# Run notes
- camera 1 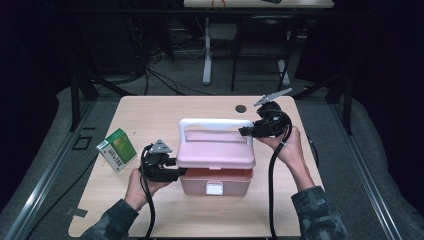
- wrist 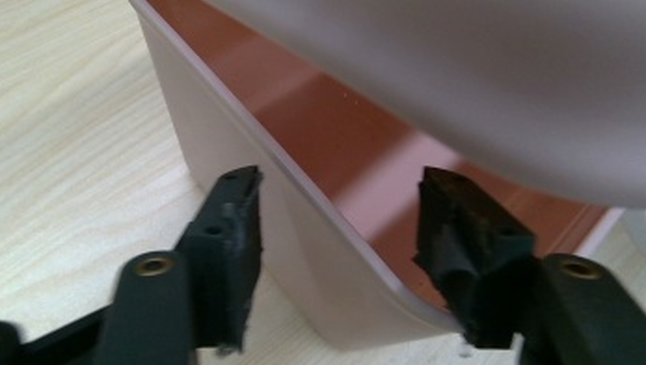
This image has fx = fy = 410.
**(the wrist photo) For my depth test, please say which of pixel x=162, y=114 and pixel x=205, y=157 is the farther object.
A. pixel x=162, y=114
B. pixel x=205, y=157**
A

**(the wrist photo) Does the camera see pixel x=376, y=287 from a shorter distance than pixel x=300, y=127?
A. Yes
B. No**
A

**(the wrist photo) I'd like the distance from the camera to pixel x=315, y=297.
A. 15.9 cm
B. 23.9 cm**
A

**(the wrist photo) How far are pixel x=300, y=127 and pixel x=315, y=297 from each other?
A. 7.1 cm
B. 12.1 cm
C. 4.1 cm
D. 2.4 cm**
B

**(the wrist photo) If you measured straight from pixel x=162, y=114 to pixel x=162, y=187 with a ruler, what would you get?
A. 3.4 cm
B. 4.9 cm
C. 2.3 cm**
B

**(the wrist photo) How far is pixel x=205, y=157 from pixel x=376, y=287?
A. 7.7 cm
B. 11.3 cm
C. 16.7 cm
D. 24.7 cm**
B

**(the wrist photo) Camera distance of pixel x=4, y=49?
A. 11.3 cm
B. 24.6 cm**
B

